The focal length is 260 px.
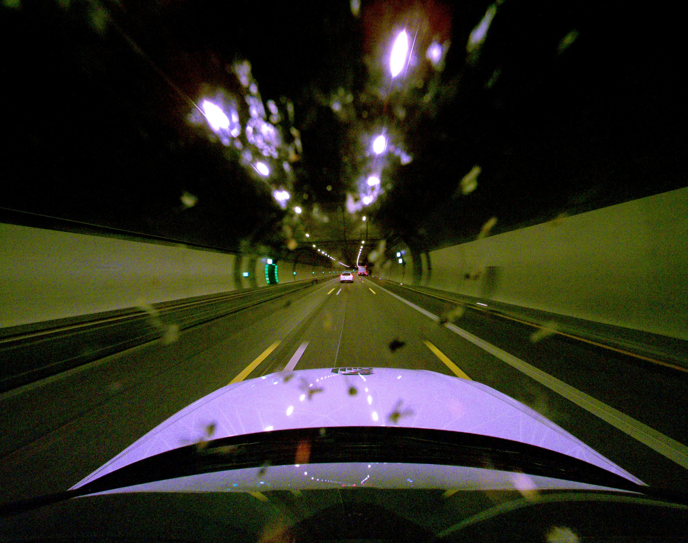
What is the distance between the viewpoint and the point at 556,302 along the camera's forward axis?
27.0ft

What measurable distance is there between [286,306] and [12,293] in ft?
26.9

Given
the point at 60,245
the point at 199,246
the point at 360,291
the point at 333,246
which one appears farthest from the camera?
the point at 333,246

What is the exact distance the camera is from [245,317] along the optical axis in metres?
8.78

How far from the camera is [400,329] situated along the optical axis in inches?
265

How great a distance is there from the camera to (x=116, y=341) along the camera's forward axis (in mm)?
5026

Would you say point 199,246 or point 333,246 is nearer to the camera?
point 199,246

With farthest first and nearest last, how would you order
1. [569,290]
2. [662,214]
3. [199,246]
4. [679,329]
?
[199,246] → [569,290] → [662,214] → [679,329]

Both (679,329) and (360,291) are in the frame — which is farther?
(360,291)

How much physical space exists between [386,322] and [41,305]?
11.0 meters

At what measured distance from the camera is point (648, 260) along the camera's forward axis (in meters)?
5.85

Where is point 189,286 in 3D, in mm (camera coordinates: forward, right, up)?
(15889, -9810, -1010)

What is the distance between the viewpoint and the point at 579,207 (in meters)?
7.32

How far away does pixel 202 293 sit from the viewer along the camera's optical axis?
55.8 feet

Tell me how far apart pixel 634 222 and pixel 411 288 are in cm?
1640

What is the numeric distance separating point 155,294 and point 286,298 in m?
6.48

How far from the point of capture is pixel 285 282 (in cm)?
3570

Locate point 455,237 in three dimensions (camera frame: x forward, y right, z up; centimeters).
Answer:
(1569, 653, 198)

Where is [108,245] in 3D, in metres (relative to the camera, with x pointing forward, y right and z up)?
(10.54, -9.83, 0.98)

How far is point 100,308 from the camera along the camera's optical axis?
10064 millimetres

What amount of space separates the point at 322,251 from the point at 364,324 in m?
36.8

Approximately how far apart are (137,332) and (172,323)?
3.51 feet
